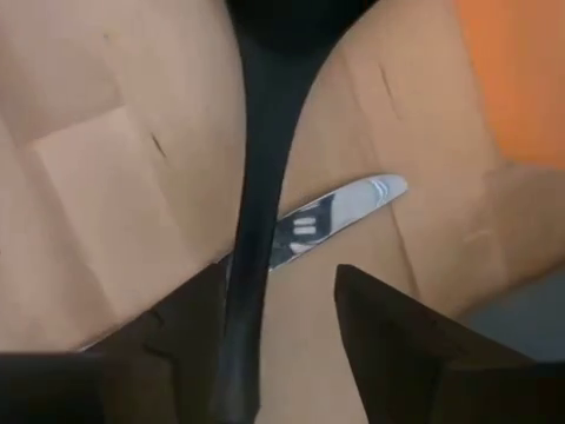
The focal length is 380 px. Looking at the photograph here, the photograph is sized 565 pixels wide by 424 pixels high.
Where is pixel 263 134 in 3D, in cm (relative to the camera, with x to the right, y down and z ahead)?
(-0.8, -3.2, 15.8)

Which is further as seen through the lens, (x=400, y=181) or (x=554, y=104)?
(x=400, y=181)

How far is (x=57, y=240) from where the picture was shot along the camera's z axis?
154mm

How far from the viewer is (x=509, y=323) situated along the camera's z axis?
0.602 ft

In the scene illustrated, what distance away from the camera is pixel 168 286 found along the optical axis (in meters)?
0.166

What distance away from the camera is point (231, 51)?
155 millimetres

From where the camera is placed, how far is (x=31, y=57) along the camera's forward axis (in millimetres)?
141

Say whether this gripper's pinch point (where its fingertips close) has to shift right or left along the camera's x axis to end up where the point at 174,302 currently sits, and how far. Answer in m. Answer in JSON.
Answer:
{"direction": "left", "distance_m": 0.023}

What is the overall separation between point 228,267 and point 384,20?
0.408ft

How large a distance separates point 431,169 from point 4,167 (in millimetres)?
184

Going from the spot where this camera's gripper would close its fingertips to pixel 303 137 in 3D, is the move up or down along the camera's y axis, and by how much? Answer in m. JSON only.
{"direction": "up", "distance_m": 0.051}

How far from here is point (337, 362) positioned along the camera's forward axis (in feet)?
0.613

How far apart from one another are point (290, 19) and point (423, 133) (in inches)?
3.02

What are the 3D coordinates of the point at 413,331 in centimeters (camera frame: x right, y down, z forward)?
(2.3, 2.1, 6.9)

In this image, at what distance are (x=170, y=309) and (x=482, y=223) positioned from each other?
0.166 m

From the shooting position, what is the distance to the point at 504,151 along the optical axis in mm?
176

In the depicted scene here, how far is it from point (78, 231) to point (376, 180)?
132 millimetres

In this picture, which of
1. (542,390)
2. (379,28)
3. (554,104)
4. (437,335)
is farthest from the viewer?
(379,28)

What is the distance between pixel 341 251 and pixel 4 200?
147mm

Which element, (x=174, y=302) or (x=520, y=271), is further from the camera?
(x=520, y=271)

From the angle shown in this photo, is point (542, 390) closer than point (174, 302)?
Yes

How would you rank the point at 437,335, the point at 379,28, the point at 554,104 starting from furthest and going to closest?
the point at 379,28 → the point at 554,104 → the point at 437,335

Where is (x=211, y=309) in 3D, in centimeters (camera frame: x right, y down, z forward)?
(-1.5, 2.1, 8.1)

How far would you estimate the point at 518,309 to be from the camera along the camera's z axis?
188 millimetres

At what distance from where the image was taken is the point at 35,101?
0.144 m

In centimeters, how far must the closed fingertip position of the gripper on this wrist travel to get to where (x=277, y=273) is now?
6.5

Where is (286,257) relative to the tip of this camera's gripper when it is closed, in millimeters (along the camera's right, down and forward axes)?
(0, 1, 61)
